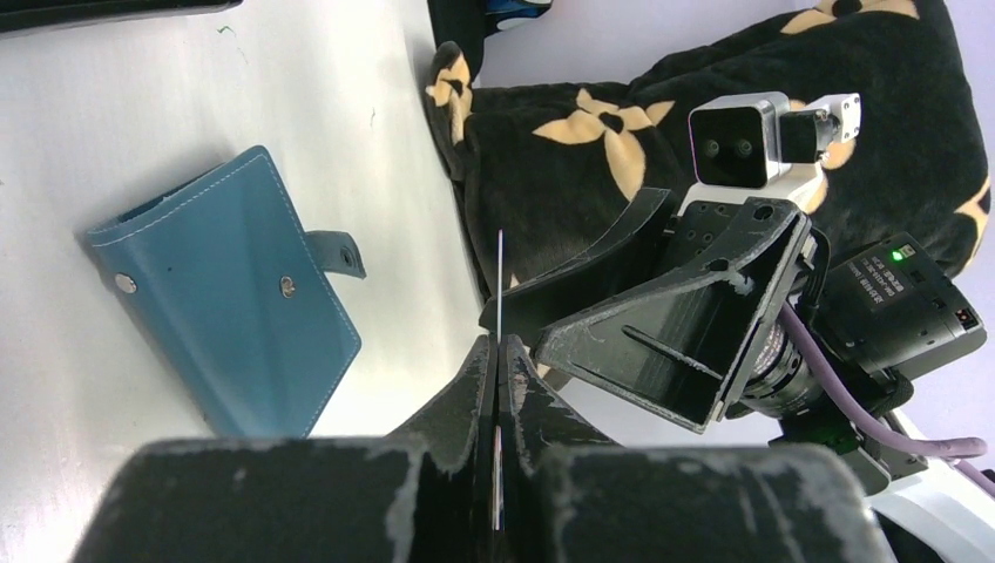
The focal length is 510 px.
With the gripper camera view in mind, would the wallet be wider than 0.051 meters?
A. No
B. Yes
B.
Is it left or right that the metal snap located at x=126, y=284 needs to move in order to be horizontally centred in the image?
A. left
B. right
B.
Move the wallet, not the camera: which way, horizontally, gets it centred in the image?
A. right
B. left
A.
